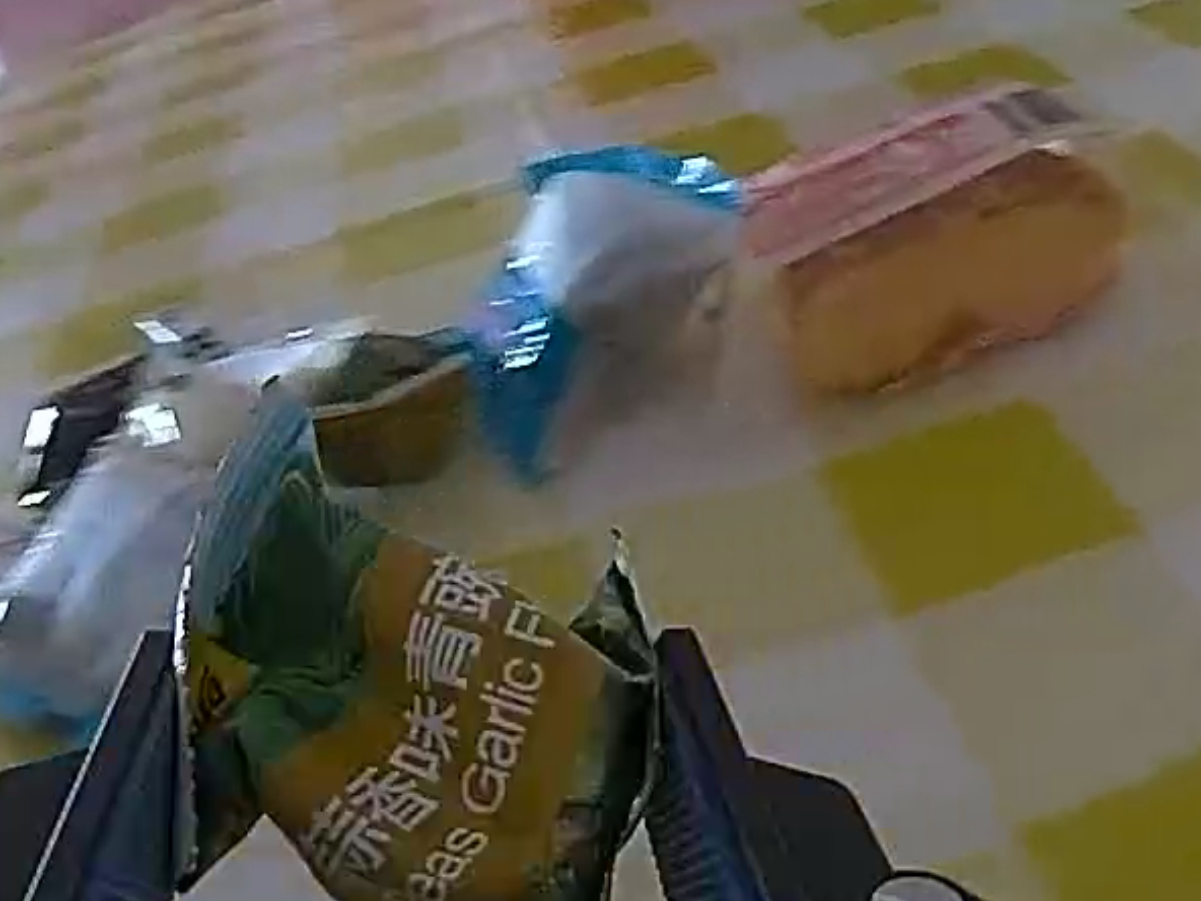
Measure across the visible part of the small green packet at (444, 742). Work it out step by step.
Actual span ≈ 4.4 cm
Edge pixels: (182, 611), (627, 833)
Span in the image = sqrt((627 - 182)^2 + (833 - 611)^2) = 497 px
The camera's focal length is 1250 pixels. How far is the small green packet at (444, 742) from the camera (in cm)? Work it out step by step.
Depth = focal length * actual span / span in the image = 1250 * 4.4 / 497 = 11.1 cm
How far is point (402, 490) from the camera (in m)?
0.316
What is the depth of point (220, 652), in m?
0.109
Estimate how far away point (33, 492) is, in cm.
35.9
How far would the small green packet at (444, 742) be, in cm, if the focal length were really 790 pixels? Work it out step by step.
Depth = focal length * actual span / span in the image = 790 * 4.4 / 497 = 7.0 cm
